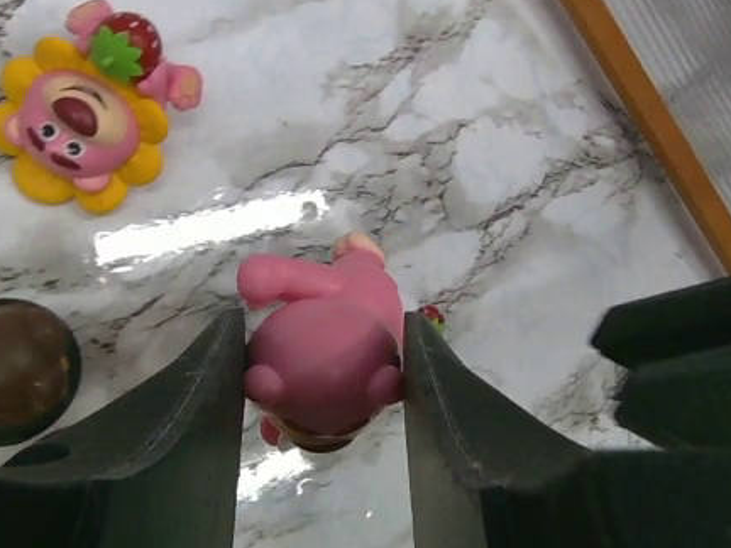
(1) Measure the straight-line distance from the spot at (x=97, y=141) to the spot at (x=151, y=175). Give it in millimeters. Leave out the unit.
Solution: 23
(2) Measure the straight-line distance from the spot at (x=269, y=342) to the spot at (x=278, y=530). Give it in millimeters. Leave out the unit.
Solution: 150
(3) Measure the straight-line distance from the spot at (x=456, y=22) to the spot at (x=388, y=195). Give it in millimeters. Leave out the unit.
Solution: 103
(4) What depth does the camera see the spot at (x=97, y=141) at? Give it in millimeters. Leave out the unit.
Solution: 207
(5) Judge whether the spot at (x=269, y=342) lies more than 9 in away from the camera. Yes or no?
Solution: no
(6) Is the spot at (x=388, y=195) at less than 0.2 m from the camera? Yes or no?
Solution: no
